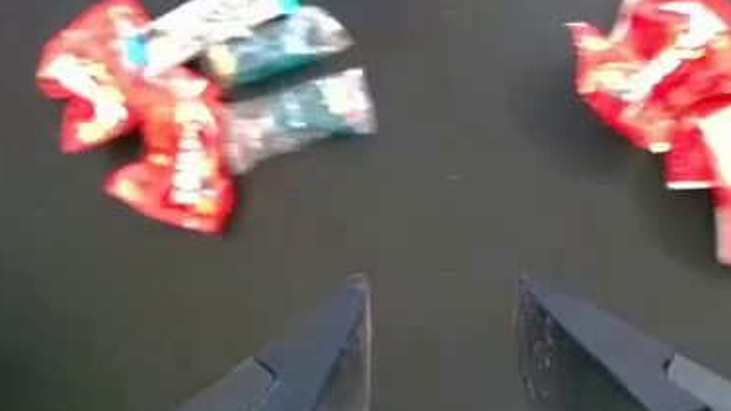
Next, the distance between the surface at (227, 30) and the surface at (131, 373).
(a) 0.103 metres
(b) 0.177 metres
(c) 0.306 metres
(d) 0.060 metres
(b)
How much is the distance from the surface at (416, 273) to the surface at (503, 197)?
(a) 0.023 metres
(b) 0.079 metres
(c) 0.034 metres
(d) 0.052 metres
(d)
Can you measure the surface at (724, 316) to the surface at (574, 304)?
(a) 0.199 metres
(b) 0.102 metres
(a)
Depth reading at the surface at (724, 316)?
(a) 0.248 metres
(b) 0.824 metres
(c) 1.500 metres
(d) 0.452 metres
(a)
